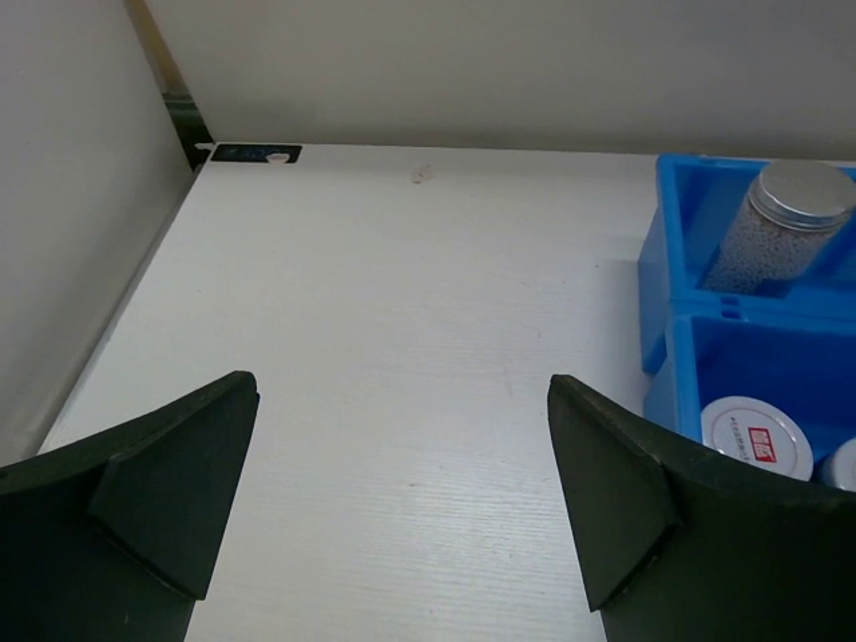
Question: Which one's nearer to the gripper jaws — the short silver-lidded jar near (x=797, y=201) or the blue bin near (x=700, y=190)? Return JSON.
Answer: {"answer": "short silver-lidded jar"}

